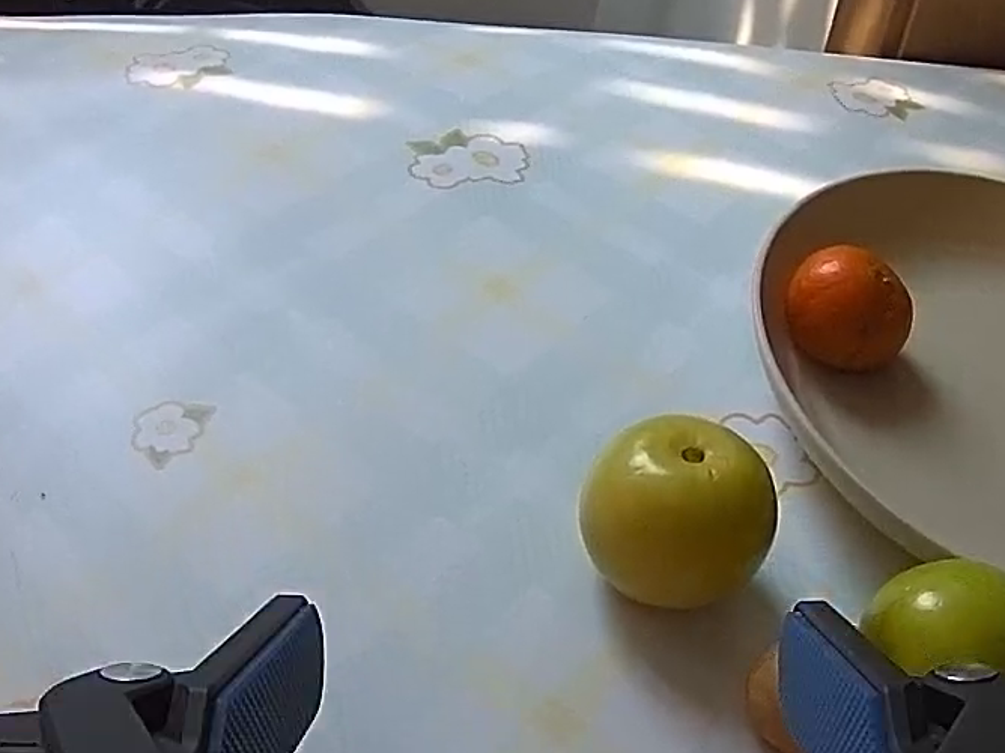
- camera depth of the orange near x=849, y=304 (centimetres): 32.7
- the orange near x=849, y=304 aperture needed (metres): 0.040
